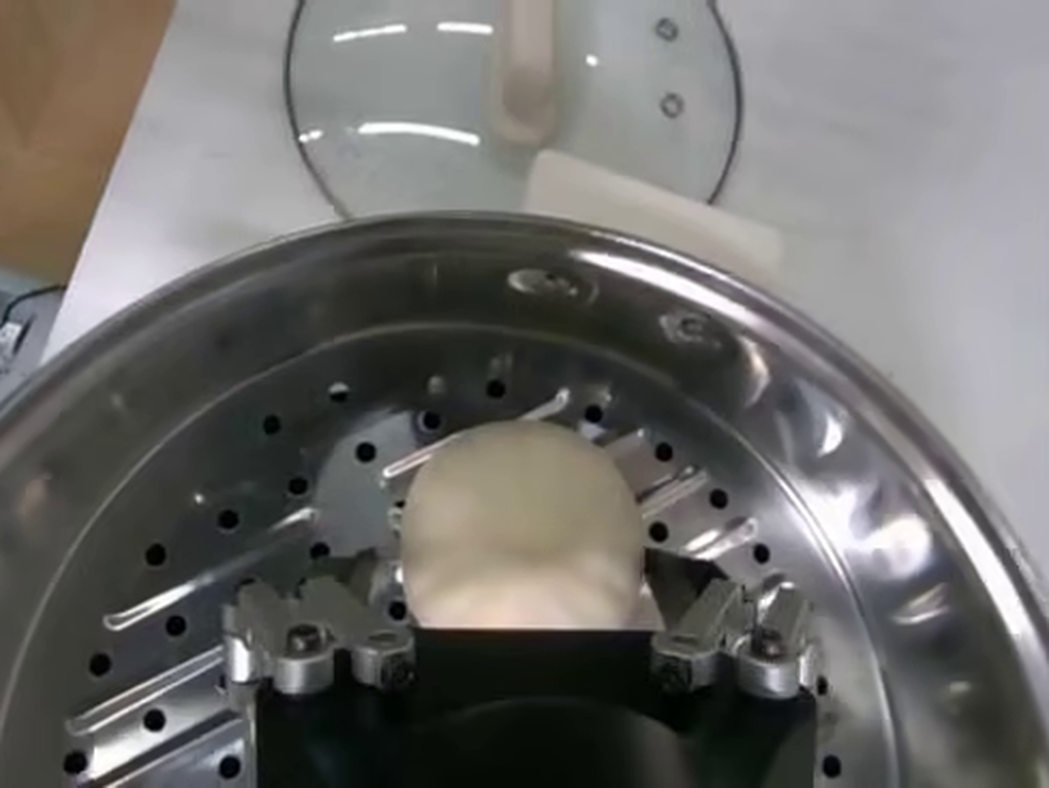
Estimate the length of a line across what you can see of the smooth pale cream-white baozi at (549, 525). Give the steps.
Physical size ~ 8.3 cm
Edge pixels: (401, 525), (643, 525)
Apparent size = 643 - 401 = 242 px
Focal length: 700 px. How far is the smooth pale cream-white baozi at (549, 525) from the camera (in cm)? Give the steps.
Distance from the camera = focal length * physical size / apparent size = 700 * 8.3 / 242 = 24.0 cm
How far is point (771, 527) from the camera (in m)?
0.240
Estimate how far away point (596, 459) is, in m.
0.243
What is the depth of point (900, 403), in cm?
17.9
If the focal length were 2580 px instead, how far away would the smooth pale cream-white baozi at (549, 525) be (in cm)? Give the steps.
Distance from the camera = focal length * physical size / apparent size = 2580 * 8.3 / 242 = 88.5 cm
